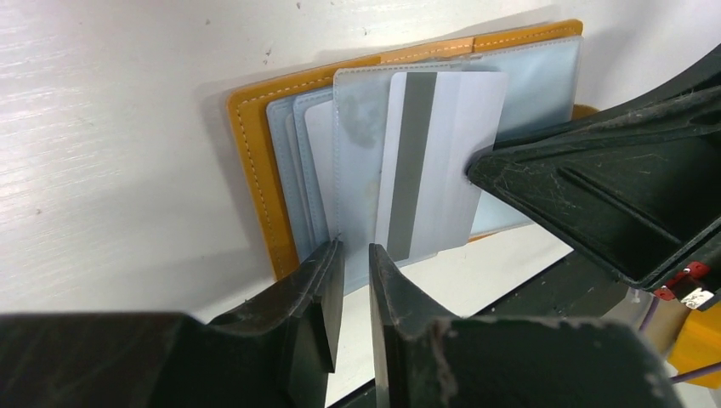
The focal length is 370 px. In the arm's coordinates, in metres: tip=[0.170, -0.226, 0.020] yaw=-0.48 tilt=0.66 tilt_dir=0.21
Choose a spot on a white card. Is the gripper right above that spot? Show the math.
White card: pixel (443, 153)
Going straight down, the gripper lands at: (345, 240)
Gap right in the picture ≈ 0.046 m
Gap up in the picture ≈ 0.032 m
Picture right, in the arm's axes = (cos(yaw), sin(yaw)) = (cos(-0.48), sin(-0.48)) = (0.887, -0.462)
Picture up, in the arm's axes = (-sin(yaw), cos(yaw)) = (0.462, 0.887)
Move = gap right * picture right + gap up * picture up = 0.046 * (0.887, -0.462) + 0.032 * (0.462, 0.887) = (0.056, 0.007) m
Goal = tip + move = (0.170, -0.226) + (0.056, 0.007) = (0.226, -0.219) m
Distance to move = sqrt(0.056^2 + 0.007^2) = 0.056 m
Lined up (within 0.02 m)? 0.056 >= 0.02, so no
